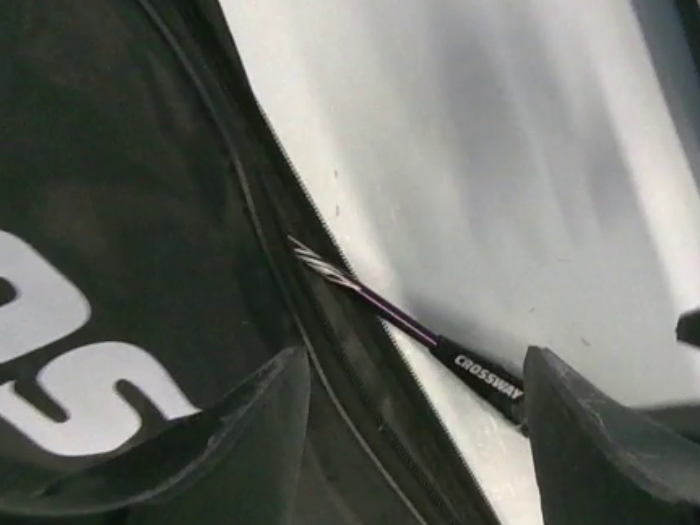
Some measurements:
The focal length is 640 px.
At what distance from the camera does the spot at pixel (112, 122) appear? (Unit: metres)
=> 0.229
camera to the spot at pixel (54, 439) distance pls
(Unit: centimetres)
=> 23.7
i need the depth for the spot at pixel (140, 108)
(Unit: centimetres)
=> 23.0
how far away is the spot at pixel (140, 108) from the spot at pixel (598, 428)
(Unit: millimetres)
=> 194
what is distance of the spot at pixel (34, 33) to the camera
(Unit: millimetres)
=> 222
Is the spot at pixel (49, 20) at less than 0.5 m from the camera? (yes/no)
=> yes
